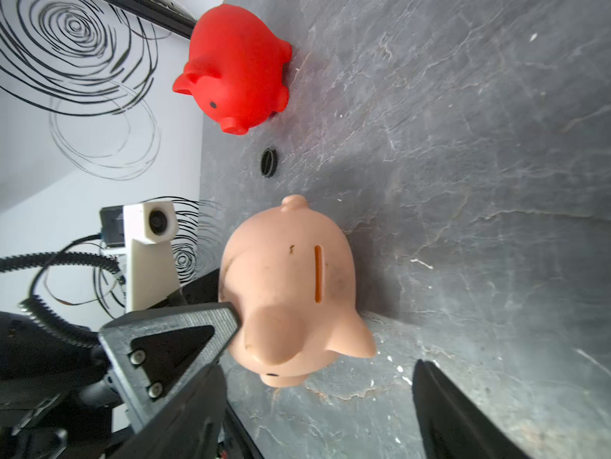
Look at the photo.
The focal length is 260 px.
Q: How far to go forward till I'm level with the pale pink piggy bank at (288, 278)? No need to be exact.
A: 6 cm.
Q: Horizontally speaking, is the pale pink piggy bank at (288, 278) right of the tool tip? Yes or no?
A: No.
